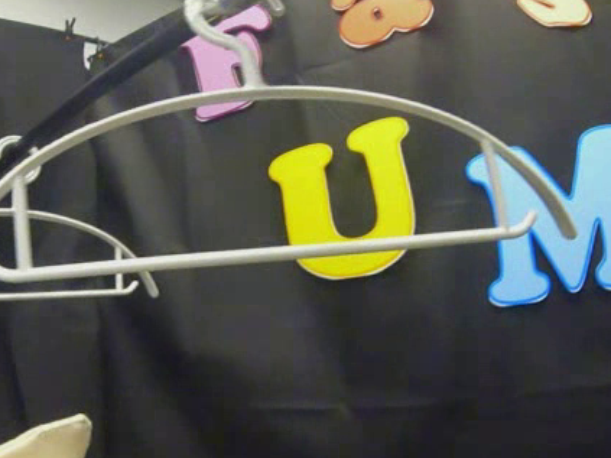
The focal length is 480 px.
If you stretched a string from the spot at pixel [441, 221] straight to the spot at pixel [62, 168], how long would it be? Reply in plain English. ~92.8 cm
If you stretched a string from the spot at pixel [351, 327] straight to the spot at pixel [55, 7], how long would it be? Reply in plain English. ~213.5 cm
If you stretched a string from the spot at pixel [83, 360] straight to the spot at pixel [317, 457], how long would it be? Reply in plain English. ~63.7 cm
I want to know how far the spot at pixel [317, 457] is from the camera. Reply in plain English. About 84.2 cm from the camera.
